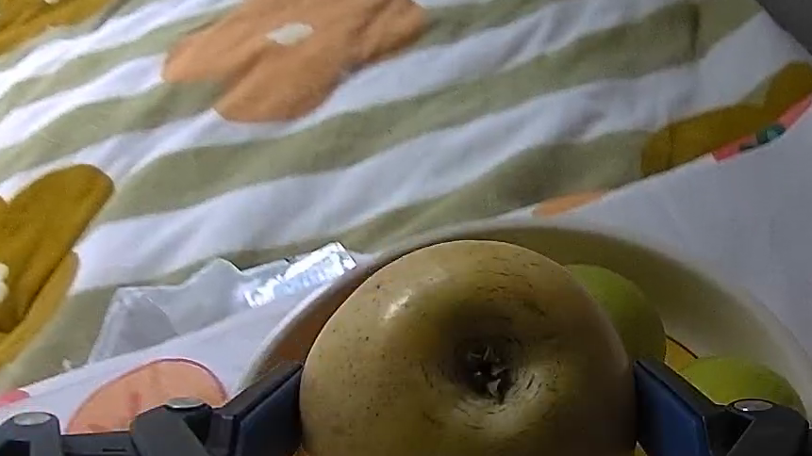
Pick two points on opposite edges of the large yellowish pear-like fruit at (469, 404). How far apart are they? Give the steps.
Actual span ≈ 6.0 cm
Opposite edges: (300, 404), (634, 404)
Span in pixels = 634 - 300 = 334 px
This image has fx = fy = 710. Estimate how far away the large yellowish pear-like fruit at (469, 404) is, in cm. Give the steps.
Depth = focal length × actual span / span in pixels = 710 × 6.0 / 334 = 12.8 cm
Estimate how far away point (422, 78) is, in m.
0.681
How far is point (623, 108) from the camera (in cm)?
61.3
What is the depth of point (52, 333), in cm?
47.8
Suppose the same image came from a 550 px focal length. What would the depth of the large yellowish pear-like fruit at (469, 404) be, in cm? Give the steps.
Depth = focal length × actual span / span in pixels = 550 × 6.0 / 334 = 9.9 cm
